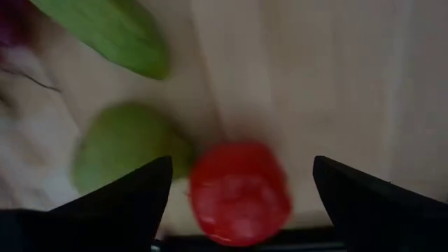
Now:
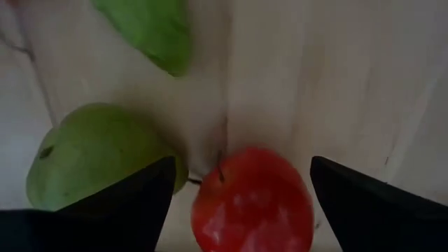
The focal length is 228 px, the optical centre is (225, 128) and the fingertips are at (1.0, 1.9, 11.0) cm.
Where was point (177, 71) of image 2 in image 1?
[159, 75]
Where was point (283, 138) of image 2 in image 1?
[269, 122]
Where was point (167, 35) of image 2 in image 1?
[137, 49]
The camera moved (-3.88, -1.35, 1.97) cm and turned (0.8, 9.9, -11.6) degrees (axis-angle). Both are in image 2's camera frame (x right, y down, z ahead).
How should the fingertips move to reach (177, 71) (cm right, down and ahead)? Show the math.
Same point in image 1: (159, 75)
Lens distortion: small
With the camera's turn undone = (159, 75) rotated by (-0.8, -9.9, 11.6) degrees = (127, 58)
Shift in x = 127 - 177 = -50 px
Pixels from centre = 127 - 225 = -98 px
Depth = (focal length · move right - pixels from centre · move ahead) / shift = (228 · (-3.88) - (-98) · 1.97) / (-50) = (-884.64 - (-193.06)) / (-50) = -691.58 / (-50) = 13.8 cm
Right of the camera = (x - centre x) · depth / focal length = (177 - 225) · 13.8 / 228 = -2.9 cm
Down from the camera = (y - centre y) · depth / focal length = (71 - 128) · 13.8 / 228 = -3.5 cm
Offset = (right, down, depth) - fingertips = (-2.9, -3.5, 13.8) - (1.0, 1.9, 11.0) = (-3.9, -5.4, 2.8) cm
Would closing now pinch that exact spot? no
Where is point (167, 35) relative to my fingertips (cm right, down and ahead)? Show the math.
Same point in image 1: (137, 49)
Lens distortion: small
With the camera's turn undone = (137, 49) rotated by (-0.8, -9.9, 11.6) degrees = (108, 25)
Shift in x = 108 - 167 = -59 px
Pixels from centre = 108 - 225 = -117 px
Depth = (focal length · move right - pixels from centre · move ahead) / shift = (228 · (-3.88) - (-117) · 1.97) / (-59) = (-884.64 - (-230.49)) / (-59) = -654.15 / (-59) = 11.1 cm
Right of the camera = (x - centre x) · depth / focal length = (167 - 225) · 11.1 / 228 = -2.8 cm
Down from the camera = (y - centre y) · depth / focal length = (35 - 128) · 11.1 / 228 = -4.5 cm
Offset = (right, down, depth) - fingertips = (-2.8, -4.5, 11.1) - (1.0, 1.9, 11.0) = (-3.8, -6.4, 0.1) cm
Would closing now pinch that exact spot? no
